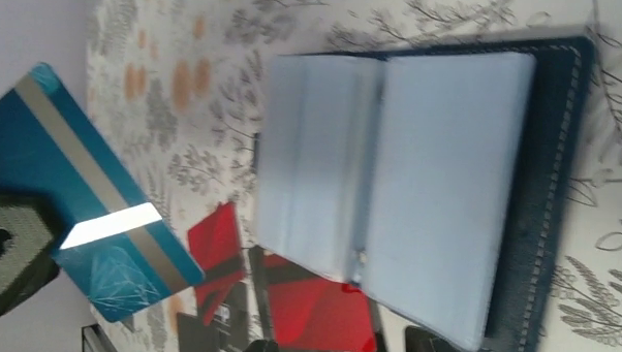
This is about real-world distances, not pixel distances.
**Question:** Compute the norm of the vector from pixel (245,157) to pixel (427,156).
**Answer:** 15.7 cm.

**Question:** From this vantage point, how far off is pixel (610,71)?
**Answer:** 11.8 cm.

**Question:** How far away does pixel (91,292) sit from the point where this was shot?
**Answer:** 17.0 cm.

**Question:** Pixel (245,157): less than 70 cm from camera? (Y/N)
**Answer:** Y.

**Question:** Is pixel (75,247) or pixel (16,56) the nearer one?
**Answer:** Pixel (75,247).

